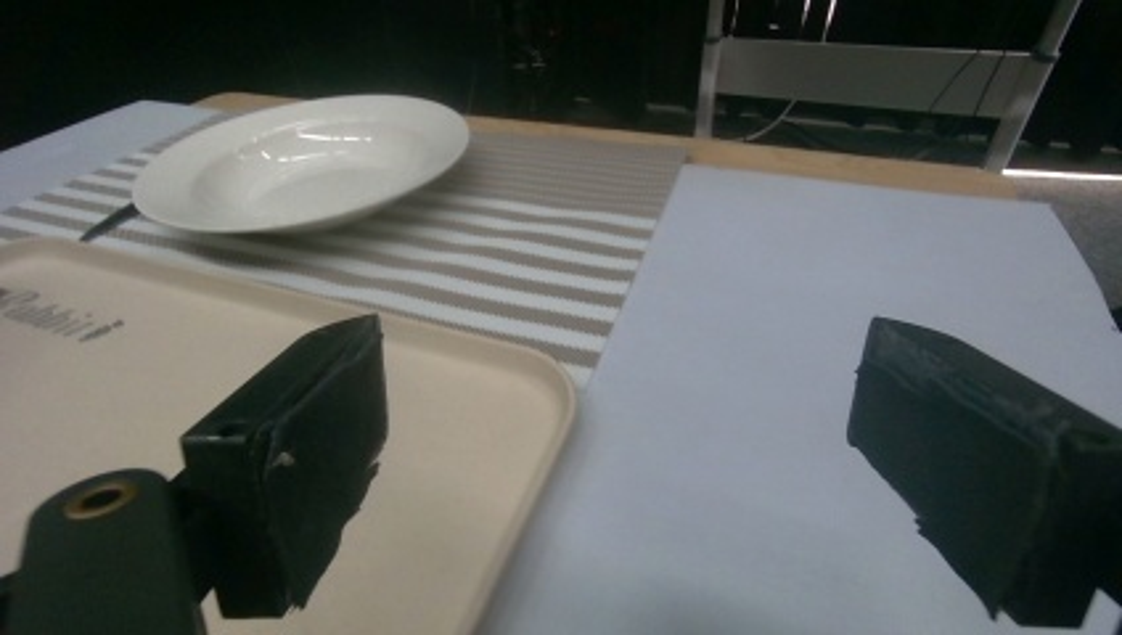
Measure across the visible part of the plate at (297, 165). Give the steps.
True size ≈ 20.4 cm
Edges: (136, 201), (468, 134)
Apparent size = √((468 - 136)² + (201 - 134)²) = 339 px
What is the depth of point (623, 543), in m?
0.195
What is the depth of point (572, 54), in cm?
204.5
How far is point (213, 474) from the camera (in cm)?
6.0
